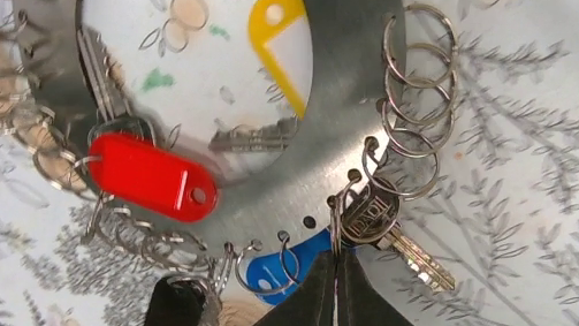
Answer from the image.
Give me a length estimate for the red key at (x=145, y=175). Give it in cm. 5 centimeters
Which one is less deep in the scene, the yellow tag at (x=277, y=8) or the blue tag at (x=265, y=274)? The yellow tag
